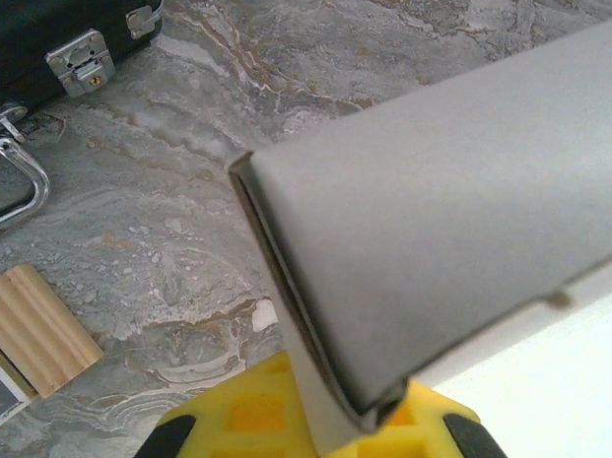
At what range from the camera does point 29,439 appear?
0.19 metres

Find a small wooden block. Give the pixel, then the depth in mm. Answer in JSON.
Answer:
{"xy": [35, 323], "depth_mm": 185}

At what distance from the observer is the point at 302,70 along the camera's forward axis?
0.25 metres

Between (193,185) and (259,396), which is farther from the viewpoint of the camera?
(193,185)

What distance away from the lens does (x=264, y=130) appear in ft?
0.80

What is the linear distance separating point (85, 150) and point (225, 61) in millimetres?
97

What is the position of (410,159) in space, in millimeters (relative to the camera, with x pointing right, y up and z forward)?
(17, 11, 61)

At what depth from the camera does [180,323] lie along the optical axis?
21.8cm

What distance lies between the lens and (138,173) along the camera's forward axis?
0.22 metres

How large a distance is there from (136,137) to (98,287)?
0.09 m

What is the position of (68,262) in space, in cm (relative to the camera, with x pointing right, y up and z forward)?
(-12.6, -1.8, 20.4)

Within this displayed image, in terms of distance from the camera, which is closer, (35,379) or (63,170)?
(35,379)

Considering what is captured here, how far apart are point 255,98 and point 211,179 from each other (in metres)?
0.06

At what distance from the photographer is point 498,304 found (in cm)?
4.8

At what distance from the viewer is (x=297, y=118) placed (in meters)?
0.25

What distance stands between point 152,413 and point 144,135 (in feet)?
0.51

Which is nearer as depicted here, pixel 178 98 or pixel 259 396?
pixel 259 396

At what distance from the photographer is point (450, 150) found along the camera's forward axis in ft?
0.20
